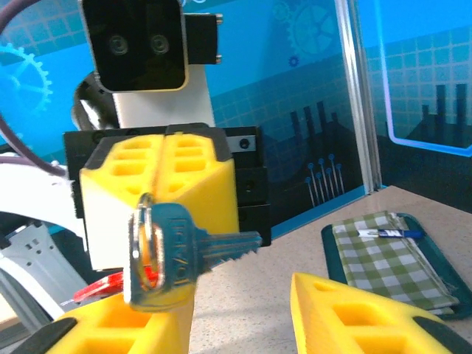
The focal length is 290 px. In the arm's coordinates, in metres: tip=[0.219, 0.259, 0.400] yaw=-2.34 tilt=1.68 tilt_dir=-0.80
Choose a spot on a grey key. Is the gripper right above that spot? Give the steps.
Grey key: pixel (184, 249)
Going straight down, the gripper lands at: (241, 287)
Offset right in the image ≈ -0.007 m
Offset up in the image ≈ -0.015 m, ignoring height (the point only appears above the landing spot because of the viewpoint)
Image right, in the arm's axes = (cos(yaw), sin(yaw)) = (cos(-2.34), sin(-2.34)) = (-0.696, -0.718)
Image up, in the arm's axes = (-sin(yaw), cos(yaw)) = (0.718, -0.696)
Move = offset right × image right + offset up × image up = -0.007 × (-0.696, -0.718) + (-0.015) × (0.718, -0.696) = (-0.006, 0.015) m
New position = tip + move = (0.219, 0.259) + (-0.006, 0.015) = (0.213, 0.274) m
Distance to move = √((-0.006)² + 0.015²) = 0.016 m
Lined up (within 0.02 m)? 0.016 < 0.02, so yes
